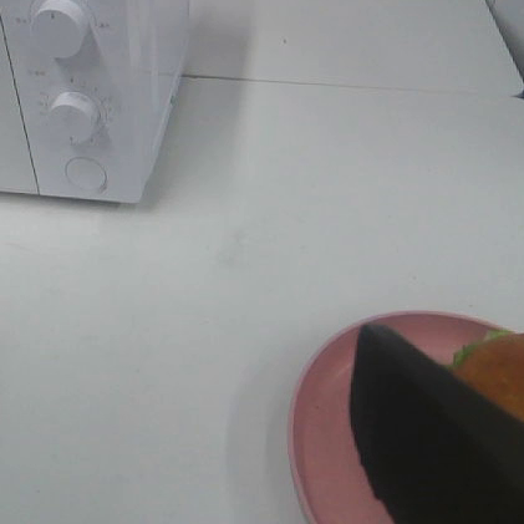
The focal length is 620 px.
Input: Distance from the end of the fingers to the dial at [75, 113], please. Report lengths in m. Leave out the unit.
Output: 0.373
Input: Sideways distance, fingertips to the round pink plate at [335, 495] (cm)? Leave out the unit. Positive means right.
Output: 9.6
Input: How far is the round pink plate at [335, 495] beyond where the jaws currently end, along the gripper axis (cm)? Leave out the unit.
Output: 18.1
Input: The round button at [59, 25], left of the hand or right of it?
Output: left
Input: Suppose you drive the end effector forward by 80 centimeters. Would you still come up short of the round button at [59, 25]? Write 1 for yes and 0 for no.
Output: 0
